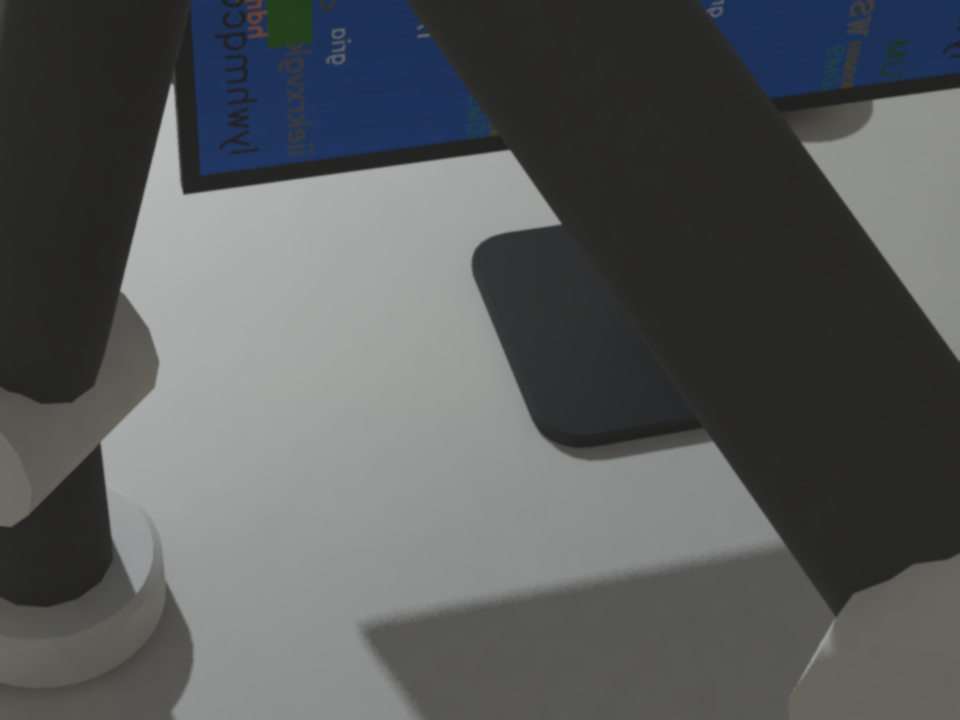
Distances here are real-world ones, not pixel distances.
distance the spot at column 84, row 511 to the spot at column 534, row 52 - 0.473 m
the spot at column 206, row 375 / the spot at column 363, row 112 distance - 0.198 m
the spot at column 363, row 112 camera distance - 1.003 m
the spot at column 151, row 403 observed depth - 1.106 m
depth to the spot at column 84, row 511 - 0.933 m
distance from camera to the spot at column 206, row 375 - 1.123 m
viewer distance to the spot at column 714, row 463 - 1.094 m
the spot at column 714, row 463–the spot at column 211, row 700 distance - 0.297 m
